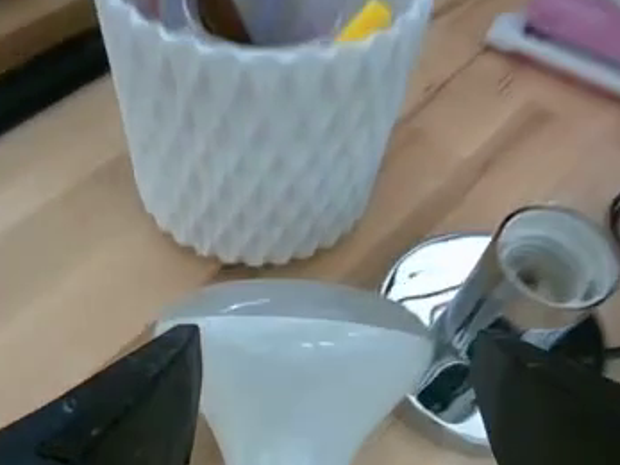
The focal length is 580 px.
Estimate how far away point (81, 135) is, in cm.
30.9
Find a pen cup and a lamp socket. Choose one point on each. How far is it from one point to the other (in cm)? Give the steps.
Pen cup: pixel (263, 88), depth: about 17.3 cm
Lamp socket: pixel (531, 276), depth: about 20.0 cm
Gap across the image: about 10.9 cm
Depth gap = 20.0 - 17.3 = 2.7 cm
Distance = sqrt(gap across the image^2 + depth gap^2) = sqrt(10.9^2 + 2.7^2) = 11.2 cm
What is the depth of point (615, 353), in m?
0.252
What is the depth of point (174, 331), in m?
0.102
